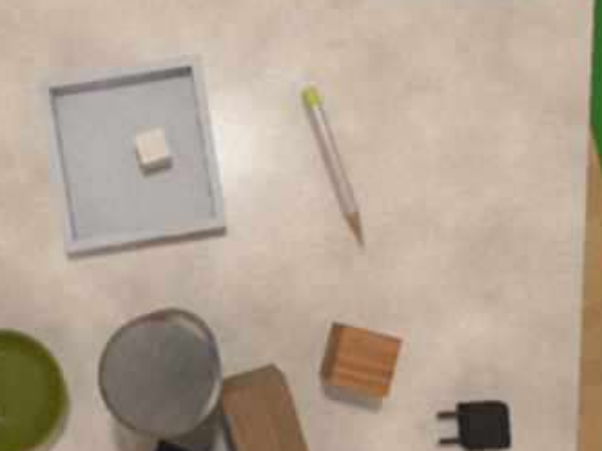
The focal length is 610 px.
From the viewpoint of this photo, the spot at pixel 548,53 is 49.2 centimetres away.
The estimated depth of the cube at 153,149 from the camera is 41.5 centimetres.
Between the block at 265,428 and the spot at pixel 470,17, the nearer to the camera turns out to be the block at 265,428.
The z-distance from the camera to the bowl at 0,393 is 39.7 centimetres.
